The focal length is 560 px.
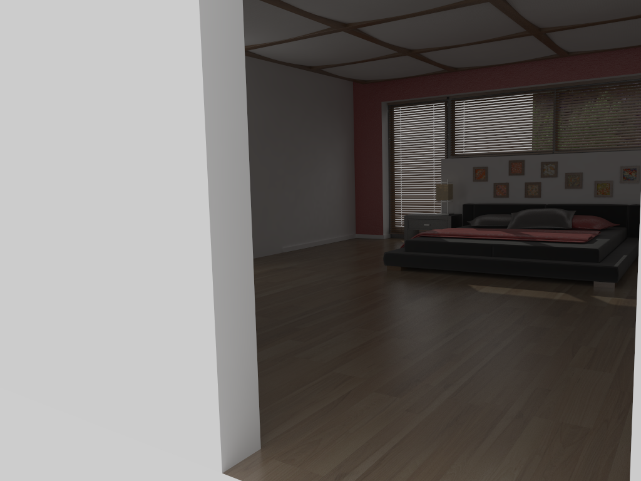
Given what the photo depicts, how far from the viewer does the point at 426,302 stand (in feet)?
14.2

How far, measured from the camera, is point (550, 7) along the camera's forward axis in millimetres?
4626

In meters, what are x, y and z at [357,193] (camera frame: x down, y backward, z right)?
(-0.74, -8.86, 0.59)

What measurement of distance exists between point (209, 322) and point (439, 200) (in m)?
6.85

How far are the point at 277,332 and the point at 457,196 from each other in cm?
495

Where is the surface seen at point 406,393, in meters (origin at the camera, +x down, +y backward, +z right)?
(0.69, -2.52, 0.39)

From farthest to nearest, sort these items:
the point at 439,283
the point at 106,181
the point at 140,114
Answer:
the point at 439,283, the point at 106,181, the point at 140,114

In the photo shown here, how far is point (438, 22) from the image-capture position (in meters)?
4.99

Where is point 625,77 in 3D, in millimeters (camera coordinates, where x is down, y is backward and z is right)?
(-1980, -6739, 3705)

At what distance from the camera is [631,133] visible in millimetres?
6840

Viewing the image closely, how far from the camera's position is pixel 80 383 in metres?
2.32

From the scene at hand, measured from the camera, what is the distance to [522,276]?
17.3 ft

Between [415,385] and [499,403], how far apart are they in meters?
0.39

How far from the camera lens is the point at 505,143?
302 inches

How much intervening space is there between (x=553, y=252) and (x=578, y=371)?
2.47 m

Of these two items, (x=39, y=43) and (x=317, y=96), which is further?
(x=317, y=96)

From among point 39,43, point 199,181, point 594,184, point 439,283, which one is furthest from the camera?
point 594,184

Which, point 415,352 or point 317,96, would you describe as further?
point 317,96

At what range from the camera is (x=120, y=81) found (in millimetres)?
1958

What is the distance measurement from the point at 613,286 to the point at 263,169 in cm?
417

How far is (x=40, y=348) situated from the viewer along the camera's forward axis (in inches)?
97.3

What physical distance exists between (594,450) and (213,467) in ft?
4.40

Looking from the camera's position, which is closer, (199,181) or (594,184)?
(199,181)
